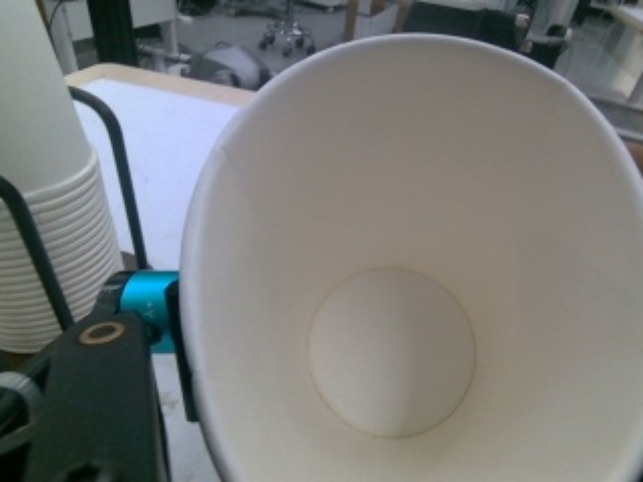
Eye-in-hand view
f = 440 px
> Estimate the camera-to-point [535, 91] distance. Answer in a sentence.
From the lens, point [535, 91] is about 81 millimeters away.
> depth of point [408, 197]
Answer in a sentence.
The camera is separated from point [408, 197] by 111 millimeters.
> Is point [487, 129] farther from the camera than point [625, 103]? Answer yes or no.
No.
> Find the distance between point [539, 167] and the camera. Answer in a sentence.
The estimated depth of point [539, 167] from the camera is 87 millimeters.
